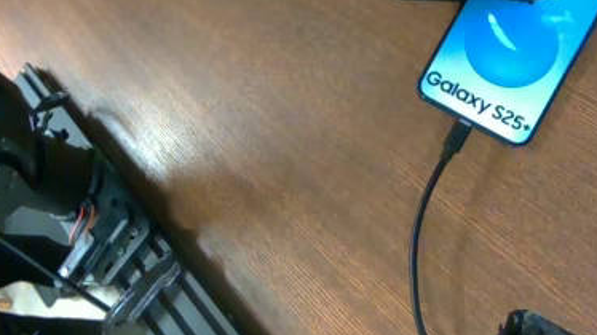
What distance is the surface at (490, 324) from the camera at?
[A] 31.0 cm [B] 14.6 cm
A
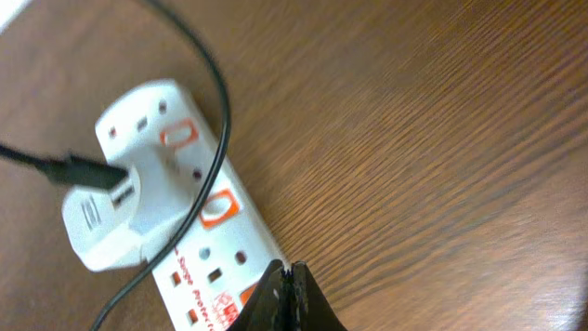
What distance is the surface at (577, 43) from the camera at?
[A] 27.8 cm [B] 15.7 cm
B
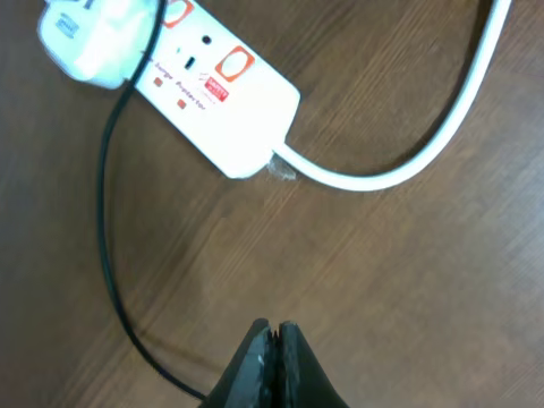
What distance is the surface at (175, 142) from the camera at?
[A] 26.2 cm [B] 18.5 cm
A
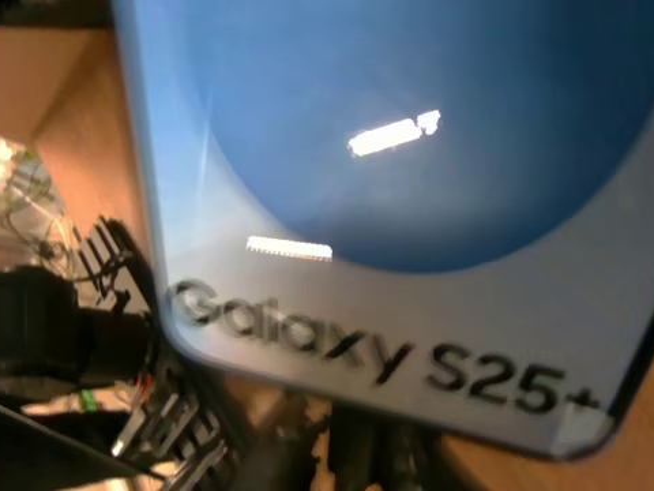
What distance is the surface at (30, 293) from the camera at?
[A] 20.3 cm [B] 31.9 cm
B
